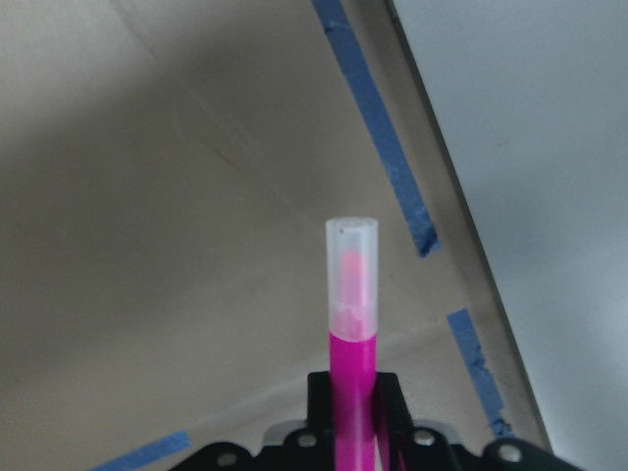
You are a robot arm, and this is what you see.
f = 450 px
> please estimate depth for the surface at (x=515, y=320)
Options: 29.0 centimetres | 13.9 centimetres | 9.6 centimetres | 20.0 centimetres
20.0 centimetres
> please estimate depth for the surface at (x=204, y=63)
Options: 17.5 centimetres | 10.0 centimetres
17.5 centimetres
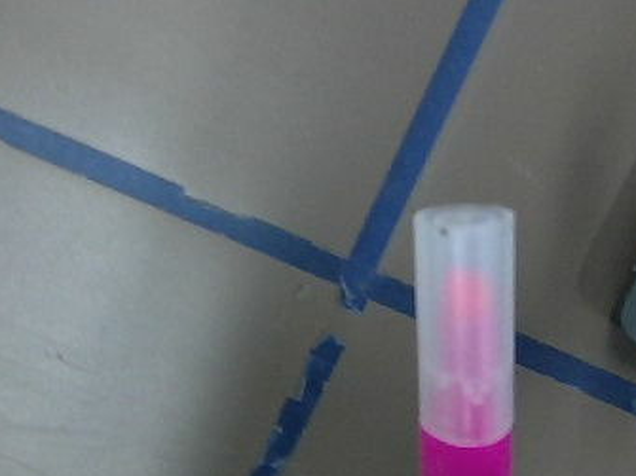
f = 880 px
> please estimate depth for the surface at (x=365, y=433)
Options: 49.8 centimetres | 29.7 centimetres | 83.5 centimetres
29.7 centimetres
> please estimate depth for the surface at (x=126, y=105)
Options: 18.7 centimetres | 28.4 centimetres
28.4 centimetres
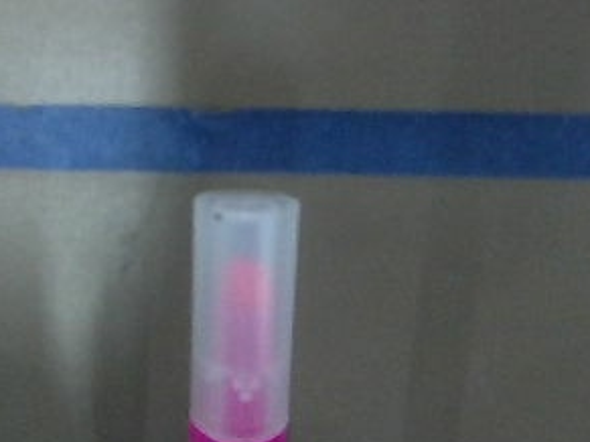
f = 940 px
> please estimate depth for the surface at (x=128, y=215)
Options: 28.8 centimetres | 14.4 centimetres
14.4 centimetres
> please estimate depth for the surface at (x=217, y=104)
Options: 14.1 centimetres | 47.5 centimetres | 25.9 centimetres | 7.7 centimetres
14.1 centimetres
